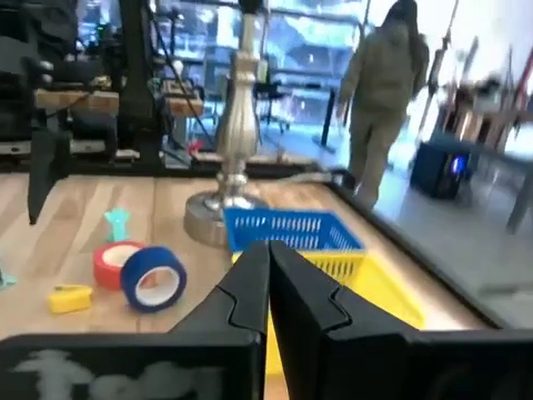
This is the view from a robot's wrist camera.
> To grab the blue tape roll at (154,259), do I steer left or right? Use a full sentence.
To reach the blue tape roll at (154,259), the hand has to go left.
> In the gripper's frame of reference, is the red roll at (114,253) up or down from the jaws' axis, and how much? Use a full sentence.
The up/down offset of the red roll at (114,253) from the tool axis, in the end effector's frame, is 0.146 m down.
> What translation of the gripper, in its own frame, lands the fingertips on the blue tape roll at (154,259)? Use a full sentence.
The TCP reaches the blue tape roll at (154,259) after a tool-frame translation of 0.091 m left, 0.116 m down and 0.202 m forward.
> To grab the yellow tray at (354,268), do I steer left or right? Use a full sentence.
To reach the yellow tray, the hand has to go right.
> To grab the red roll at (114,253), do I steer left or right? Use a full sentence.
To reach the red roll at (114,253), the hand has to go left.
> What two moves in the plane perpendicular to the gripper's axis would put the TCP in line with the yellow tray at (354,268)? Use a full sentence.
The alignment correction needed for the yellow tray at (354,268) in gripper coordinates is 0.113 m right and 0.151 m down.
